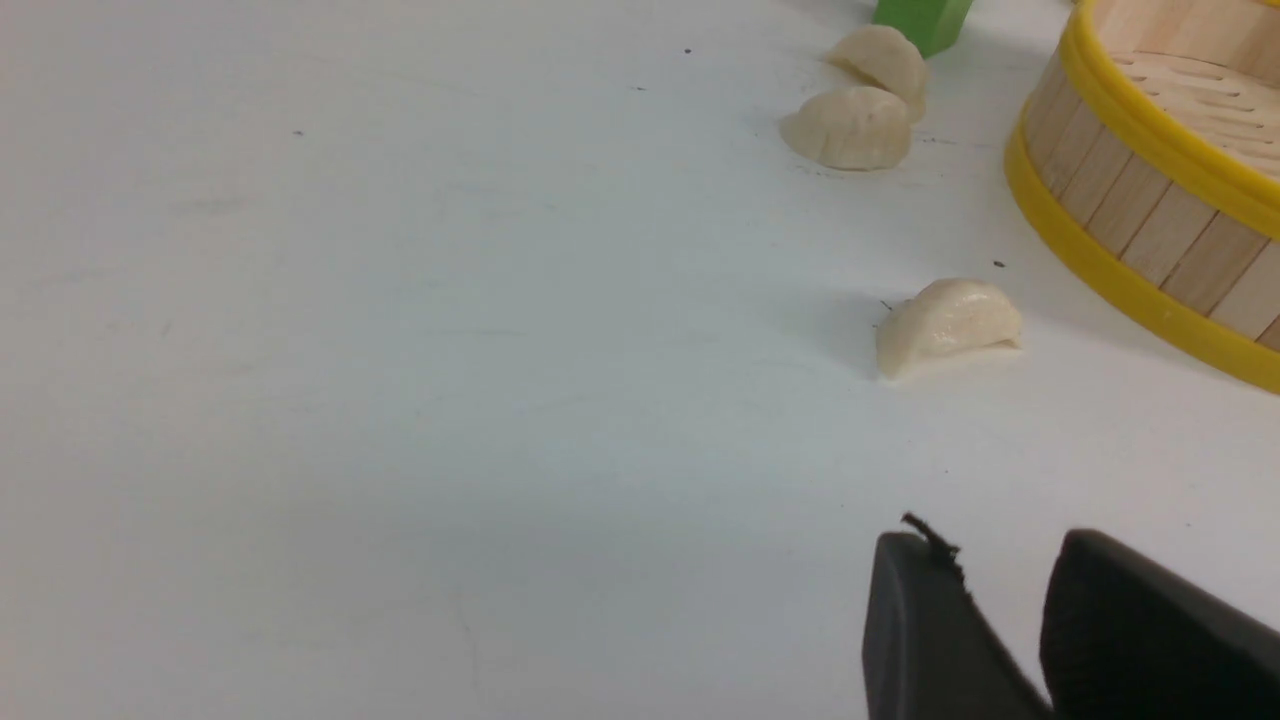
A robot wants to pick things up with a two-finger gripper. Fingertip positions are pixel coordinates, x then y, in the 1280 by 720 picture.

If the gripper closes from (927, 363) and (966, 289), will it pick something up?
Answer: No

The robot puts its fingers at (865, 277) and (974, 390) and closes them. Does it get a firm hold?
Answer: Yes

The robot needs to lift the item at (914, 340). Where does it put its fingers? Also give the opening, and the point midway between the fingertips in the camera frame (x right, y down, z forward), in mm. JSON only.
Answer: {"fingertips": [[911, 287], [977, 362]], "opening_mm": 39, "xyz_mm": [104, -17, 315]}

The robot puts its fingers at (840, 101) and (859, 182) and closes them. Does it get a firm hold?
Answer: Yes

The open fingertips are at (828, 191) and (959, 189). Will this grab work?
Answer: No

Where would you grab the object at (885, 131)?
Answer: [[772, 134], [932, 147]]

